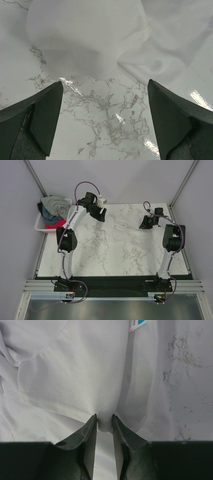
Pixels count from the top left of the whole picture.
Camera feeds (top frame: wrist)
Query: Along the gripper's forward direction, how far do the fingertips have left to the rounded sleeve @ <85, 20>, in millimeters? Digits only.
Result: 79
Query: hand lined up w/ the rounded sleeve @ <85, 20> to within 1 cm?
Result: no
